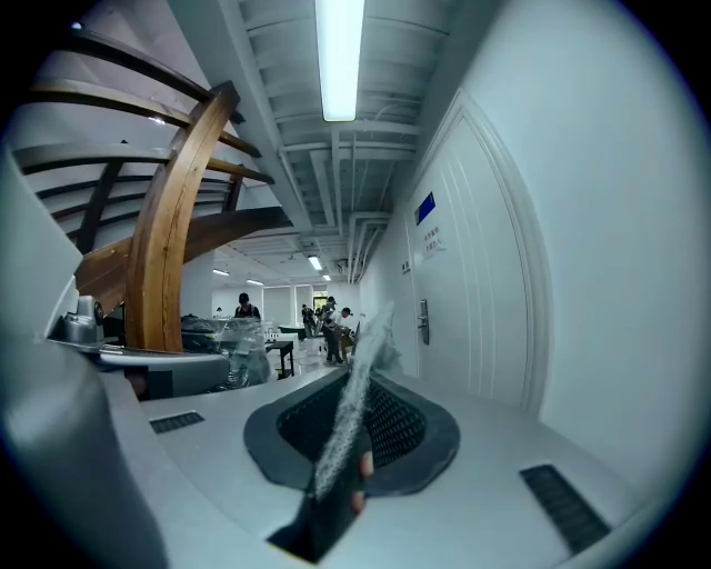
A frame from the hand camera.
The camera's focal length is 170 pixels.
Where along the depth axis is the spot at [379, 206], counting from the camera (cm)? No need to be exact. 198 cm.
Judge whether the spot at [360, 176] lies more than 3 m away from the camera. No.
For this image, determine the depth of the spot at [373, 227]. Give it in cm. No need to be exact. 239 cm.
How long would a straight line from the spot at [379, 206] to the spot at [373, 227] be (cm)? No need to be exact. 44 cm.
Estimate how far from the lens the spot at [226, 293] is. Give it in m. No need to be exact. 4.49 m.
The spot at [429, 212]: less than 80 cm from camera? No.
